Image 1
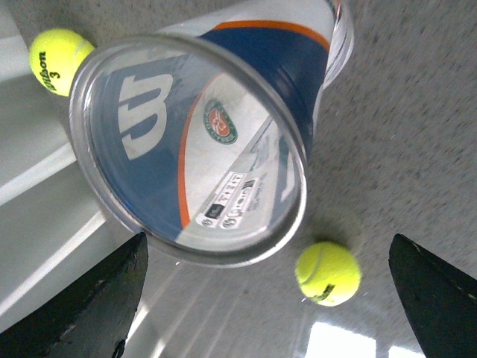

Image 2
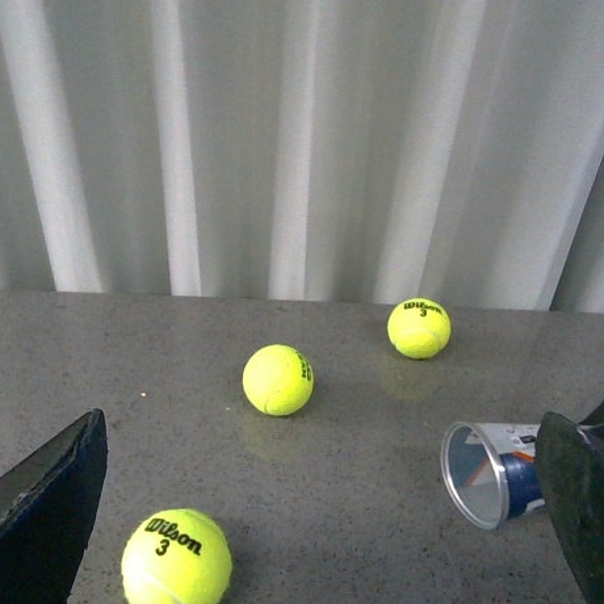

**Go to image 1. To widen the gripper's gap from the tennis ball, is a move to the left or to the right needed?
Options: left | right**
right

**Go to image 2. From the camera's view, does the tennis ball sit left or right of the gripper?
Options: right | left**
left

